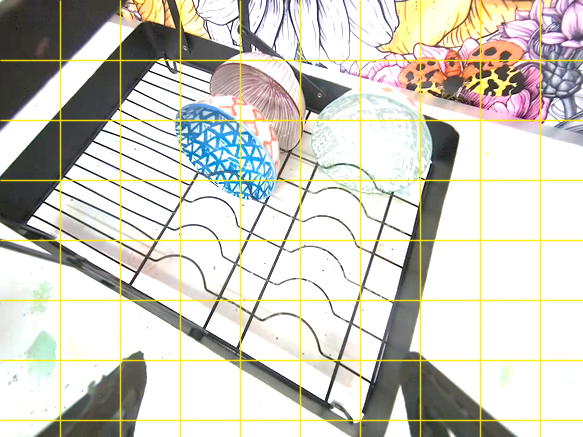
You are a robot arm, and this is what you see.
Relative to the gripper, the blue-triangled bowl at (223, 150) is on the left.
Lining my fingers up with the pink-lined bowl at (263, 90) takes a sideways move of 0.9 cm left.
